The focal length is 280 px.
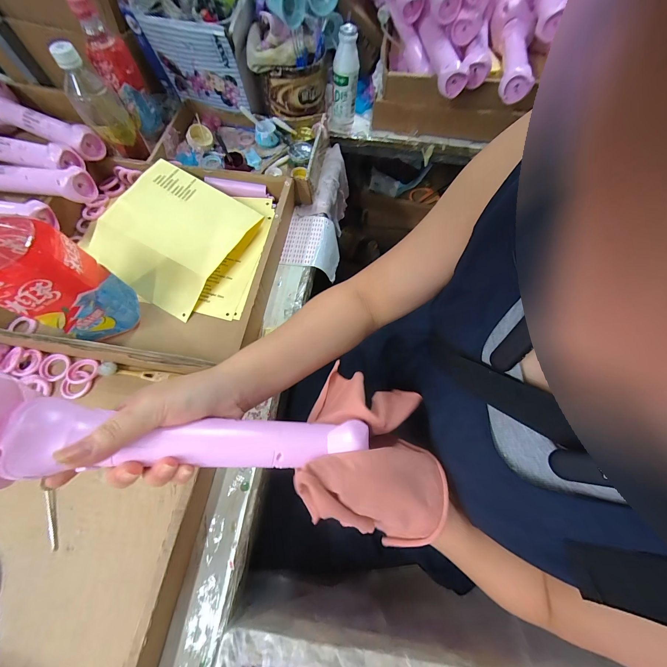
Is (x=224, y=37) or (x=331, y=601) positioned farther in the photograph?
(x=224, y=37)

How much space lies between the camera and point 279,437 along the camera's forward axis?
24.0 centimetres

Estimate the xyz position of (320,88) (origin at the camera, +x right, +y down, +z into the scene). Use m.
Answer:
(-0.025, -0.475, 0.551)

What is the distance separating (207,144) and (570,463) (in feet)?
2.324

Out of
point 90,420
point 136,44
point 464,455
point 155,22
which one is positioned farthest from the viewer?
point 136,44

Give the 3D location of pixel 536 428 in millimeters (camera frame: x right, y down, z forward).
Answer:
(148, 69, 208)

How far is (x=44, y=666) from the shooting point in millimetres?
275

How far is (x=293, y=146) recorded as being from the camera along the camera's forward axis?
0.545 m

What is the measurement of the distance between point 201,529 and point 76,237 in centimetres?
49.8

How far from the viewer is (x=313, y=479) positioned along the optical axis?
220mm

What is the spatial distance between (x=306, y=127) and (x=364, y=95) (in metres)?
0.192

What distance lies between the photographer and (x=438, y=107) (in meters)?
0.565

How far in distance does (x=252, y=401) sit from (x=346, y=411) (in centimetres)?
9.0

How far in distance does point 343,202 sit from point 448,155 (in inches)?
9.69

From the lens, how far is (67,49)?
0.388 metres

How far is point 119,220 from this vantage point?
17.19 inches

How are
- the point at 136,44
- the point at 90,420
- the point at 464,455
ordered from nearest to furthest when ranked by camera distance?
the point at 90,420
the point at 464,455
the point at 136,44

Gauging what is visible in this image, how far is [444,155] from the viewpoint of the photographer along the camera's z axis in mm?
617

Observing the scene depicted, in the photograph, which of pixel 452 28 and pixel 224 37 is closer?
pixel 224 37

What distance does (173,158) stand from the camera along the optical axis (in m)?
0.535

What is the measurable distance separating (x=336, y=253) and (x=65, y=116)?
63.4 centimetres

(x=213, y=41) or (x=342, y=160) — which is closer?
(x=213, y=41)

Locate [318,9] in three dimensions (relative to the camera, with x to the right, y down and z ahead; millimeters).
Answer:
(-24, -514, 451)
